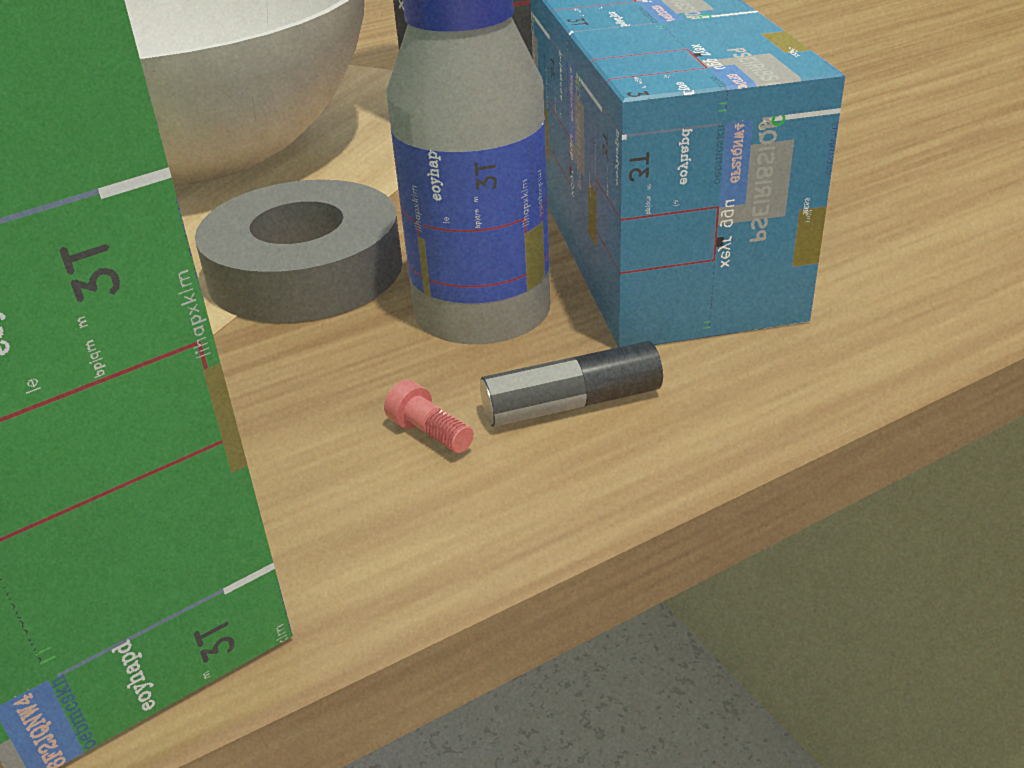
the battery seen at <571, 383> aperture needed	14 mm
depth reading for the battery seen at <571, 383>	279 mm
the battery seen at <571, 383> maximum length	51 mm
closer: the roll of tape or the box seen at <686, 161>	The box
